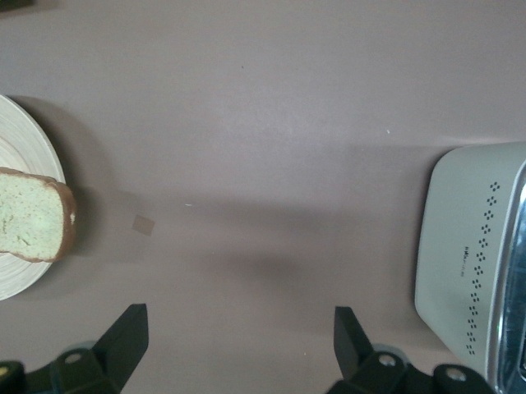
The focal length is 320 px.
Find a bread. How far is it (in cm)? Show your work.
Location: (33, 215)
Opposite edges: (38, 175), (38, 263)
Size in the image = 263 - 175 = 88 px
Real size ≈ 11.7 cm
Distance from the camera = focal length × real size / size in the image = 320 × 11.7 / 88 = 42.5 cm
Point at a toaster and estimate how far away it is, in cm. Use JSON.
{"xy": [468, 254], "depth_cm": 31.5}
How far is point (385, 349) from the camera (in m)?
0.459
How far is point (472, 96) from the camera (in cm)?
41.7
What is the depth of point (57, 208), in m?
0.408
